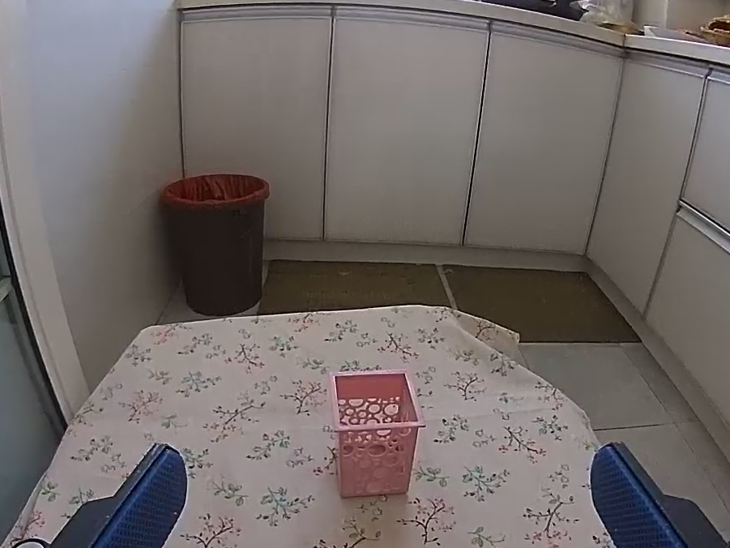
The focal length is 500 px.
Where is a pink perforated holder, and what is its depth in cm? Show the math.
Location: (380, 394)
Opposite edges: (373, 371), (383, 494)
Span in pixels = sqrt((383 - 373)^2 + (494 - 371)^2) = 123 px
Physical span ≈ 11.9 cm
Distance = focal length * physical span / span in pixels = 500 * 11.9 / 123 = 48.4 cm
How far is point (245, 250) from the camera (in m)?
1.139
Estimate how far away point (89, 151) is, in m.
0.727
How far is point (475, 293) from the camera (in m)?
1.374
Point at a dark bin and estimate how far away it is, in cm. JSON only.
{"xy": [213, 214], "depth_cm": 103.0}
